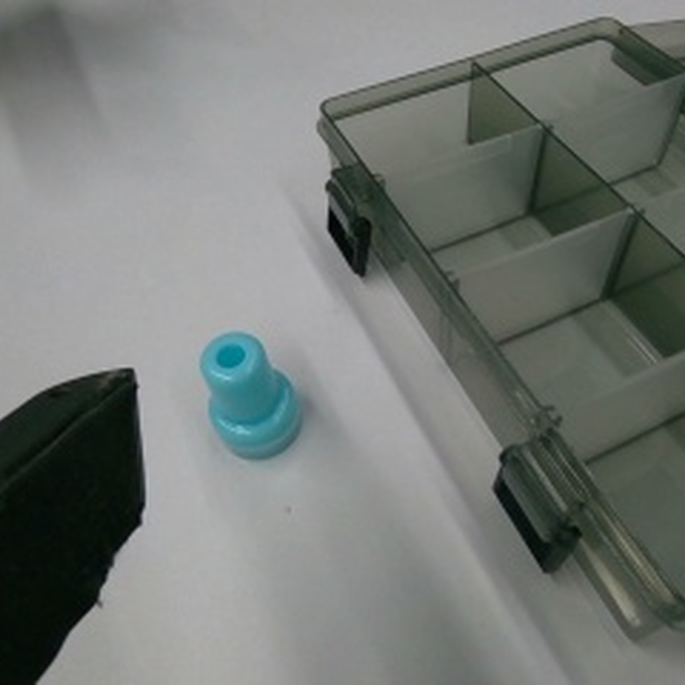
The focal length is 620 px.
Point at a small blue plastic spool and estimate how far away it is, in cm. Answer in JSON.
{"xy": [255, 398], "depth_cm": 17.1}
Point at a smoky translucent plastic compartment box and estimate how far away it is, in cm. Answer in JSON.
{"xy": [632, 241], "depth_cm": 19.1}
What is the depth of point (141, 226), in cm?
25.4
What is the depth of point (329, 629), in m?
0.160
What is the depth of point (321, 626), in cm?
16.0
